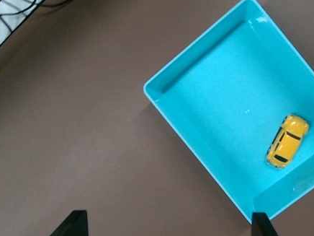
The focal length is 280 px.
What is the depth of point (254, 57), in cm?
55.7
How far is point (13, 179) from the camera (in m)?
0.636
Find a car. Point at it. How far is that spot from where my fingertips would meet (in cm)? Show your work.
Where the fingertips would meet: at (172, 218), depth ≈ 16.4 cm
Car: at (286, 140), depth ≈ 53.0 cm
Forward = object depth − fingertip depth = 53.0 − 16.4 = 36.6 cm
Right of the fingertips ≈ 19.3 cm
Down from the fingertips ≈ -1.5 cm
Total distance = √(forward² + right² + down²) = √(36.6² + 19.3² + (-1.5)²) = 41.4 cm
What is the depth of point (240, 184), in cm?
58.0
